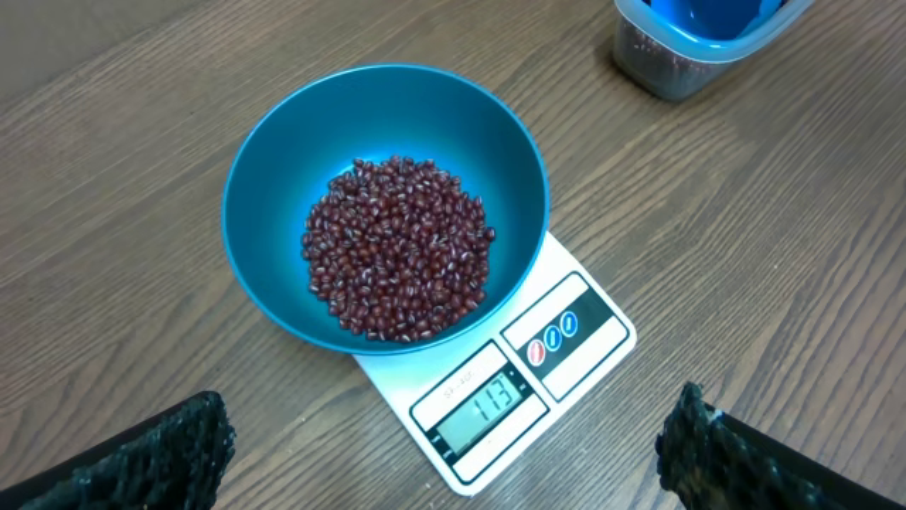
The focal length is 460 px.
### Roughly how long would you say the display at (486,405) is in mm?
52 millimeters

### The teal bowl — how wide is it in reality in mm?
166 millimeters

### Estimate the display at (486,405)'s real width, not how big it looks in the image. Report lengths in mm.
20 millimeters

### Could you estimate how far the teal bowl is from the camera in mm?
287 millimeters

